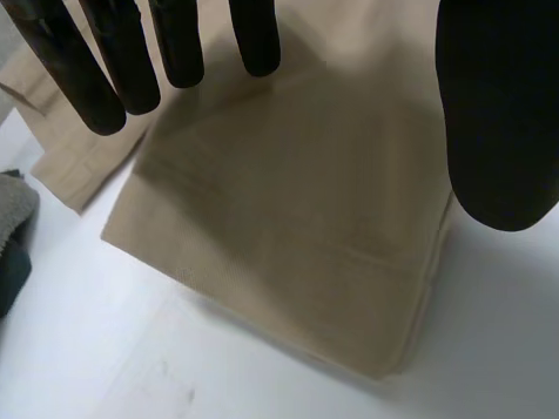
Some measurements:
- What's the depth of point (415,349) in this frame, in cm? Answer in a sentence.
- From the viewpoint of this photo, point (415,349) is 15.7 centimeters away.
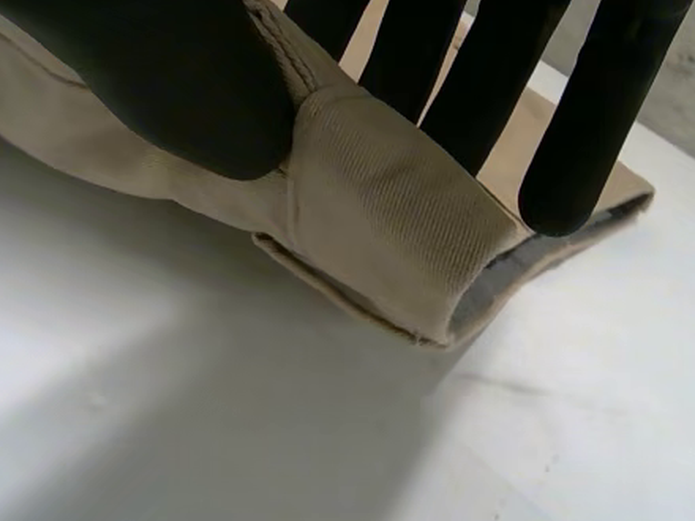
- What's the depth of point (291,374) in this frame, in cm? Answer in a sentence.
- From the viewpoint of this photo, point (291,374) is 19.5 centimeters away.
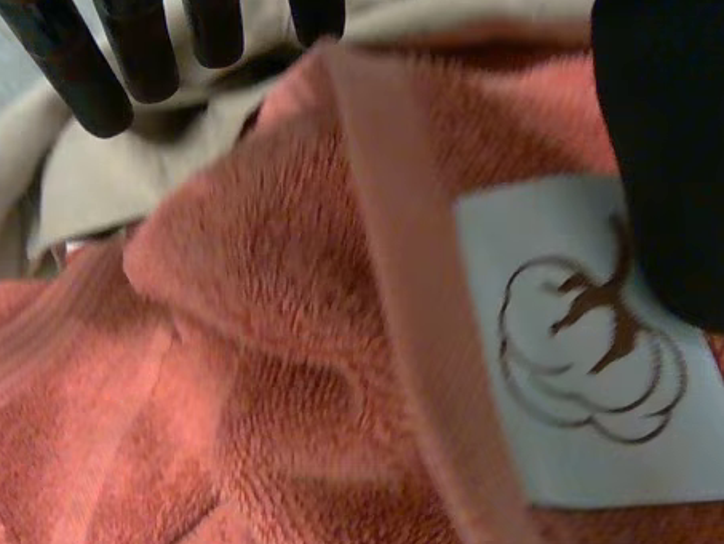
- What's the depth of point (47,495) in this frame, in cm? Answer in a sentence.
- From the viewpoint of this photo, point (47,495) is 19.5 centimeters away.
